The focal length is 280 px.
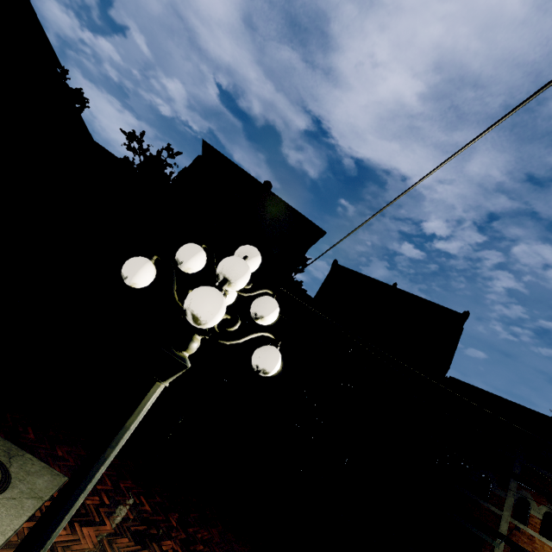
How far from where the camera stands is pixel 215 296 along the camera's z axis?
5.24ft

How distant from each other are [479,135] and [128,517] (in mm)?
6974

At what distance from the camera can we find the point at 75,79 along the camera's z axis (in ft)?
261

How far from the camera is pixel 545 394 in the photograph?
6975 cm

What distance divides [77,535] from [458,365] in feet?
310

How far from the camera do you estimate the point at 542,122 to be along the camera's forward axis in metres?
75.4

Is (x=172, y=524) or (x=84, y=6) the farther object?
(x=84, y=6)

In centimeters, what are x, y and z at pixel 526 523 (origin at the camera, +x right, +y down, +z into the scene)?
(1214, 1202, 1338)

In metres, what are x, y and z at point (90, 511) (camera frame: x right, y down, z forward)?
(-2.90, 3.66, 4.30)

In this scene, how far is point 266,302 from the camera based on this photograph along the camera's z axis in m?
2.30

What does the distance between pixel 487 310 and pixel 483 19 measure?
264 feet

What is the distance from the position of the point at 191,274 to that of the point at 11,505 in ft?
51.5

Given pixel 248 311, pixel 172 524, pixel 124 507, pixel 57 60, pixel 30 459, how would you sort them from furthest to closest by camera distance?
pixel 57 60 → pixel 248 311 → pixel 172 524 → pixel 124 507 → pixel 30 459

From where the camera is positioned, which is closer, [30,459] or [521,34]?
[30,459]

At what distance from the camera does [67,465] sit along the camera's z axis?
4930 mm

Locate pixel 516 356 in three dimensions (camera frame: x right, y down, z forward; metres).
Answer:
(64.57, 21.68, 74.19)

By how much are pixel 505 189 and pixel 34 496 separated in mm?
107122

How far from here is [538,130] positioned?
249 ft

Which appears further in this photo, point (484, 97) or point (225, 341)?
point (484, 97)

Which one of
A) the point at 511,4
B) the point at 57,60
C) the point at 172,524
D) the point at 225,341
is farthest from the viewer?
the point at 511,4

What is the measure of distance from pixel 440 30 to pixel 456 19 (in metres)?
4.27

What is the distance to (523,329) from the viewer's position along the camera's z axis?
74.9 m

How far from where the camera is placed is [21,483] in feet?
13.0
